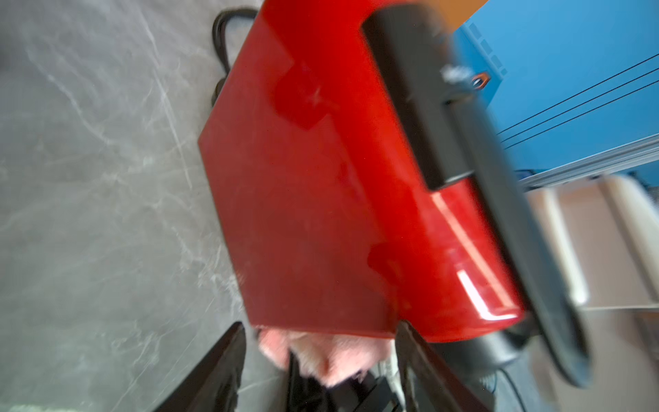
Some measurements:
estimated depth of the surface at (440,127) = 8.8 cm.
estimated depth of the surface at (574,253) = 17.8 cm.
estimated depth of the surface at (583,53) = 45.5 cm.
